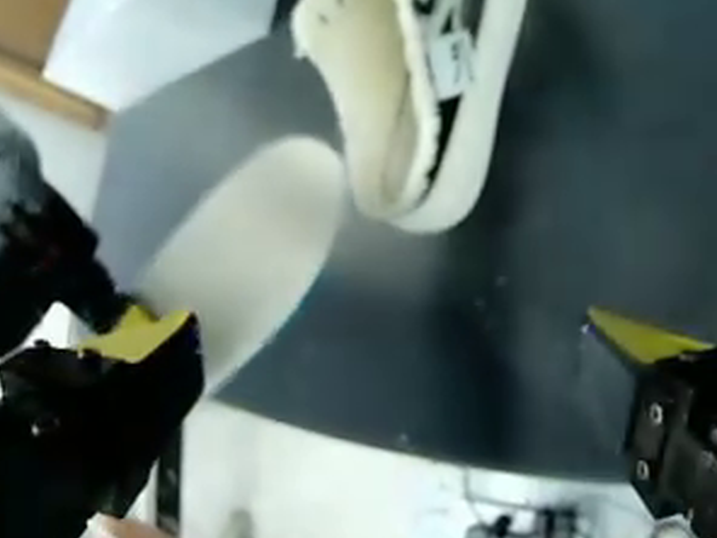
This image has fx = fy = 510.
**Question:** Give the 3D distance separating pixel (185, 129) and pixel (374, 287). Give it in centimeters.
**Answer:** 34.5 centimeters.

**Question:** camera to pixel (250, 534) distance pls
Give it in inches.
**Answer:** 56.0 inches.

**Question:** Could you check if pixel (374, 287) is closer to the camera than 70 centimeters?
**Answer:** Yes.

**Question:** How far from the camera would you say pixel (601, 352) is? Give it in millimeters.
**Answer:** 99 millimeters.

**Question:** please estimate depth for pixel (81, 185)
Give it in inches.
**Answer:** 56.5 inches.

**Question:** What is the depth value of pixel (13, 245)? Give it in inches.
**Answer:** 9.0 inches.

